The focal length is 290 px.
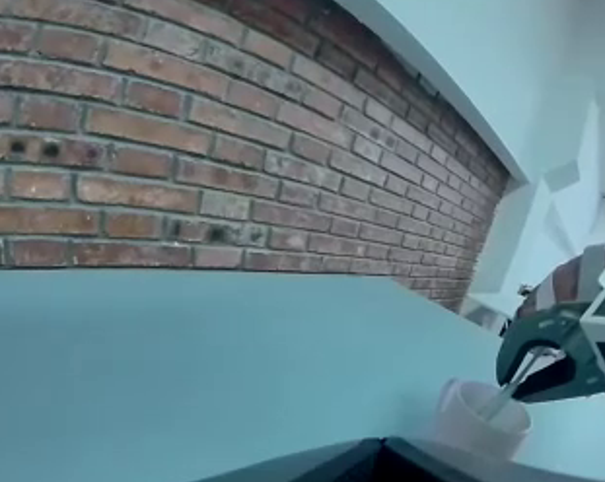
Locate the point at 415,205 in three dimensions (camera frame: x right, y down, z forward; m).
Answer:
(0.397, -0.138, 1.007)

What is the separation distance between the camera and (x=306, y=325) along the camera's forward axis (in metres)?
0.506

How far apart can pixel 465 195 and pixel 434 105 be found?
47.8cm

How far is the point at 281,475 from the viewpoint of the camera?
0.067 meters

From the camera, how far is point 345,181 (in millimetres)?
805

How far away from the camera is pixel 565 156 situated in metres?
1.150

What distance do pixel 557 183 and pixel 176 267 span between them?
1922 millimetres

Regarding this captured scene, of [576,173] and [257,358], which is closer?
[257,358]

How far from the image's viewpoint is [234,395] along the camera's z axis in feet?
0.989

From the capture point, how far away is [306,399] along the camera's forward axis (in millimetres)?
316

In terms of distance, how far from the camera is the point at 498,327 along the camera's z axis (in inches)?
59.39

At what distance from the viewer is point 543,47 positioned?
989mm

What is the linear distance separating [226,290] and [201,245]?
123mm

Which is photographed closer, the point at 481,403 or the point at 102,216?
the point at 481,403

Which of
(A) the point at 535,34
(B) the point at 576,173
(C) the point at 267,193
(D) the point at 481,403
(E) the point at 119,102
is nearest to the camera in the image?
(D) the point at 481,403

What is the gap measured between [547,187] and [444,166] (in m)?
0.917

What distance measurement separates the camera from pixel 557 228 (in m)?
2.208

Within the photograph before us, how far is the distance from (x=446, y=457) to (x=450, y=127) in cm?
115.7

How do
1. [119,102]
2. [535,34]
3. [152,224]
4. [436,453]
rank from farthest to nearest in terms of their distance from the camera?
[535,34], [152,224], [119,102], [436,453]

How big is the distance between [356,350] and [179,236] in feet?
1.375

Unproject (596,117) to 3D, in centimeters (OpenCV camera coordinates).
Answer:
(166.6, -83.3, 118.6)

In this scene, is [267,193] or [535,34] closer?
[267,193]

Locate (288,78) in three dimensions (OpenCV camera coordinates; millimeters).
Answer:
(-39, -359, 635)
